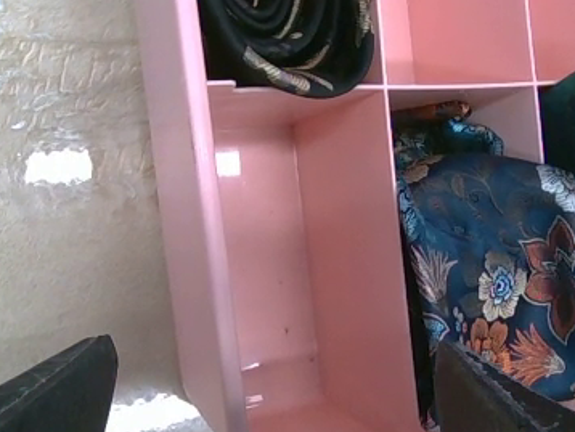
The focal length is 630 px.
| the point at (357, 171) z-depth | 198mm |
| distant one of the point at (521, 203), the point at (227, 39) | The point at (521, 203) |
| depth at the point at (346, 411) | 221mm |
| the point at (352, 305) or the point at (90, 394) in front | The point at (90, 394) |
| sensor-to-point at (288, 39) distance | 180mm |
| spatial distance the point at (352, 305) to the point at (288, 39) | 88mm |
